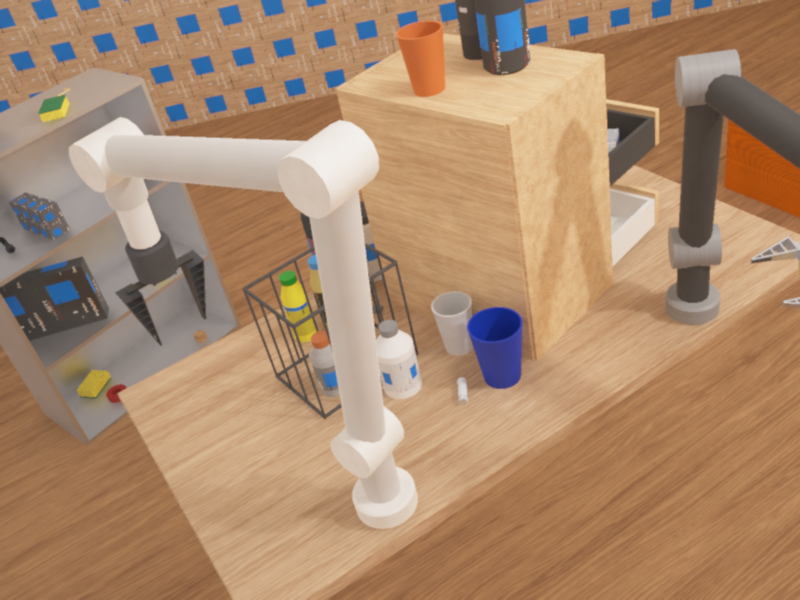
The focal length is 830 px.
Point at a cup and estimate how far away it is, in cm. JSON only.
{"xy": [454, 324], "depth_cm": 136.3}
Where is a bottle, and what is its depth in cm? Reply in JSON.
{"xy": [324, 364], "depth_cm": 134.9}
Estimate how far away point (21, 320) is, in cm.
254.8
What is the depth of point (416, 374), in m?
1.349
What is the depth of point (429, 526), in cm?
117.4
